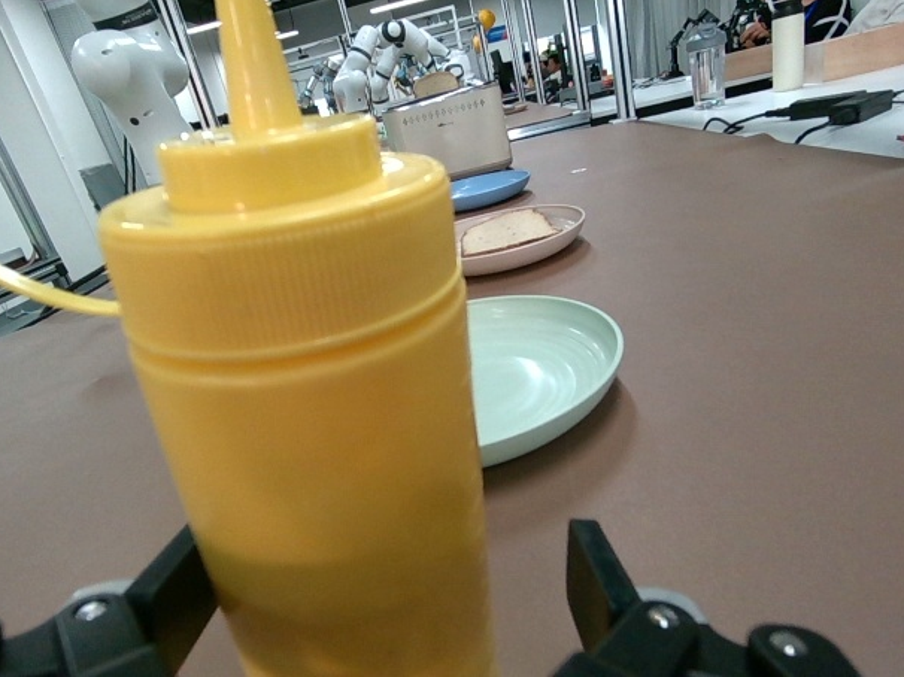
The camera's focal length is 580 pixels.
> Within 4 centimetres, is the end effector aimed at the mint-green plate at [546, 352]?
Nope.
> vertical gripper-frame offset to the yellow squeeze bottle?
7.3 centimetres up in the tool frame.
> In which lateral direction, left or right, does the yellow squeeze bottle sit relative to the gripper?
Left, as far as I can tell.
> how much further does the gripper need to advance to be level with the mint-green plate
Estimated 21.6 centimetres.
